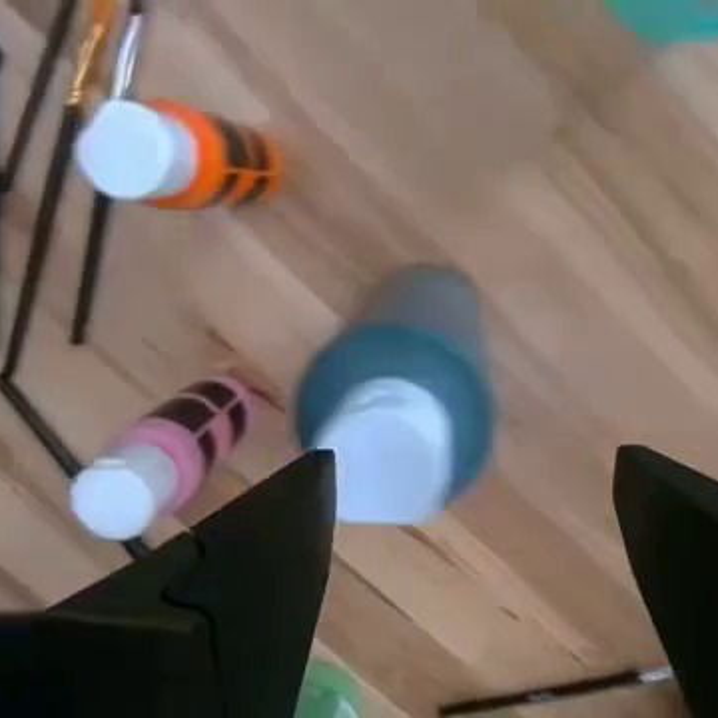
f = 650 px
(1) In image space from the wrist cam, does the gripper go up or down toward the orange bottle at 164,152?
Solution: Up.
(2) Please find the distance between the pink bottle at 156,463 and the gripper's fingertips. Use millimetres.
Solution: Roughly 146mm.
(3) 50mm forward along the gripper axis — would that still leave it short of the orange bottle at 164,152? Reply YES or NO.
Solution: YES.
(4) To get the tool pointing straight at the grey-teal bottle at 403,407, which way do I go and by how much? Use millimetres.
Solution: Left by 15mm, up by 2mm.
(5) I need to center on the orange bottle at 164,152. Shift left or right?
Solution: Left.
(6) camera to the grey-teal bottle at 403,407 distance pls
Use millimetres.
Solution: Roughly 128mm.
